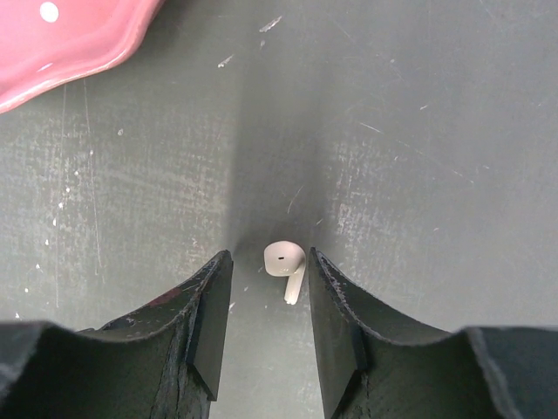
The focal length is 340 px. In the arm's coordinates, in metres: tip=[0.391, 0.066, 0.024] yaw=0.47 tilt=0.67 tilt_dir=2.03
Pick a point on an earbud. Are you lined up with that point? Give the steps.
Earbud: pixel (283, 257)
Spot straight below the gripper: (270, 258)
Gap right in the image: about 0.006 m
Gap up in the image: about 0.001 m
Image right, in the arm's axes = (cos(yaw), sin(yaw)) = (cos(0.47), sin(0.47)) = (0.892, 0.453)
Image up, in the arm's axes = (-sin(yaw), cos(yaw)) = (-0.453, 0.892)
Move = gap right * image right + gap up * image up = 0.006 * (0.892, 0.453) + 0.001 * (-0.453, 0.892) = (0.005, 0.004) m
Target = tip + move = (0.391, 0.066) + (0.005, 0.004) = (0.396, 0.070) m
Distance to move = sqrt(0.005^2 + 0.004^2) = 0.006 m
Lined up (within 0.02 m)? 0.006 < 0.02, so yes
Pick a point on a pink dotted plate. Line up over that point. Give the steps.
Pink dotted plate: pixel (57, 43)
Spot straight below the gripper: (270, 258)
Gap right in the image: about -0.079 m
Gap up in the image: about 0.085 m
Image right, in the arm's axes = (cos(yaw), sin(yaw)) = (cos(0.47), sin(0.47)) = (0.892, 0.453)
Image up, in the arm's axes = (-sin(yaw), cos(yaw)) = (-0.453, 0.892)
Move = gap right * image right + gap up * image up = -0.079 * (0.892, 0.453) + 0.085 * (-0.453, 0.892) = (-0.109, 0.040) m
Target = tip + move = (0.391, 0.066) + (-0.109, 0.040) = (0.282, 0.106) m
Distance to move = sqrt((-0.109)^2 + 0.040^2) = 0.116 m
Lined up already (within 0.02 m)? 0.116 >= 0.02, so no
